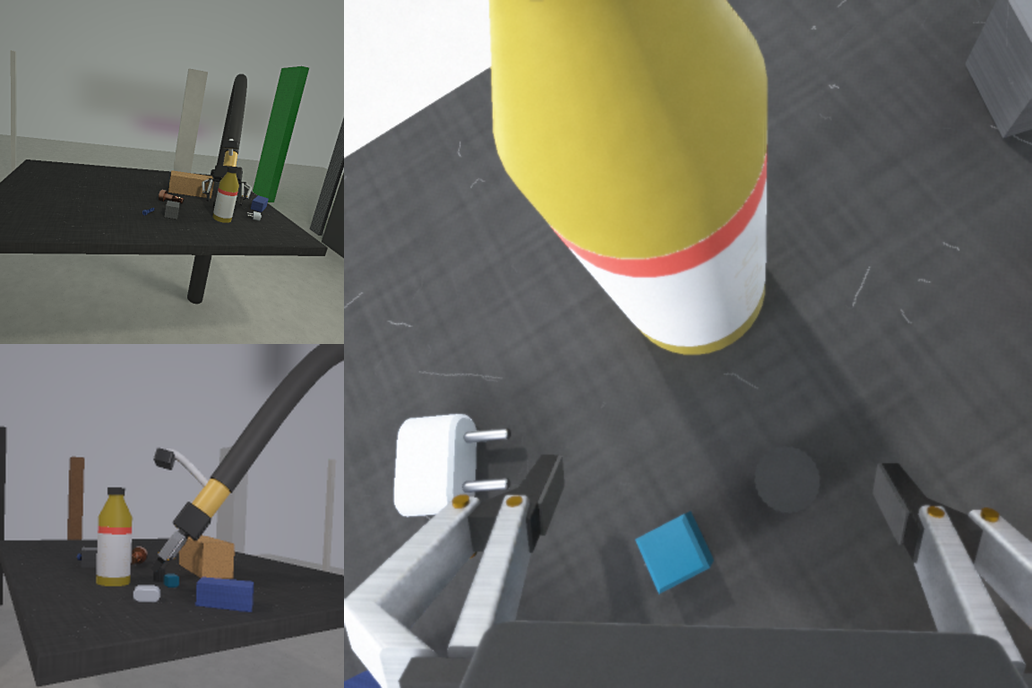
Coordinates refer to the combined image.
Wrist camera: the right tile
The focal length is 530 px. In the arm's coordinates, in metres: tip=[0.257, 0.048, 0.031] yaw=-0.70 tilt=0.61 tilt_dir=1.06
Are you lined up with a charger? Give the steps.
Charger: at (440, 462)
Going straight down, the gripper lands at: (724, 474)
Error right in the picture ≈ -0.105 m
Error up in the picture ≈ 0.002 m
Picture right, in the arm's axes = (cos(yaw), sin(yaw)) = (cos(-0.70), sin(-0.70)) = (0.765, -0.644)
Picture up, in the arm's axes = (-sin(yaw), cos(yaw)) = (0.644, 0.765)
Move = error right * picture right + error up * picture up = -0.105 * (0.765, -0.644) + 0.002 * (0.644, 0.765) = (-0.079, 0.069) m
Goal = tip + move = (0.257, 0.048) + (-0.079, 0.069) = (0.178, 0.117) m
Distance to move = sqrt((-0.079)^2 + 0.069^2) = 0.105 m
Lined up (within 0.02 m)? 0.105 >= 0.02, so no
